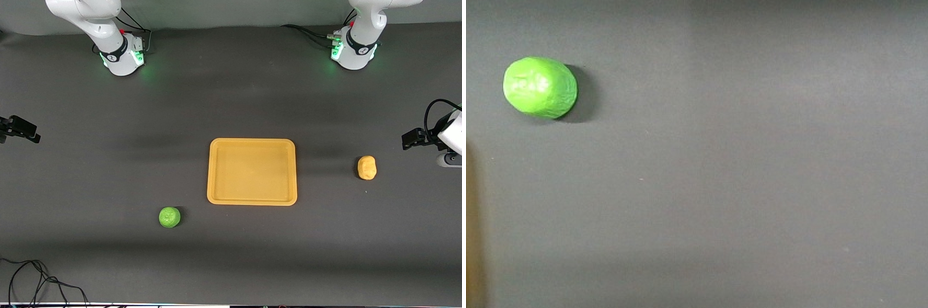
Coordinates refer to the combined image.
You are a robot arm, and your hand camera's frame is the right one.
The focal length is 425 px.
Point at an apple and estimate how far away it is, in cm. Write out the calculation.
Pixel: (539, 87)
Edges: (540, 57), (540, 116)
Size in the image = 116 - 57 = 59 px
Physical size ≈ 7.0 cm
Depth = focal length · physical size / size in the image = 425 · 7.0 / 59 = 50.4 cm
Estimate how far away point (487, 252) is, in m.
0.592
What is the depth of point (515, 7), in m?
0.544
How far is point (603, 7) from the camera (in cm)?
54.1
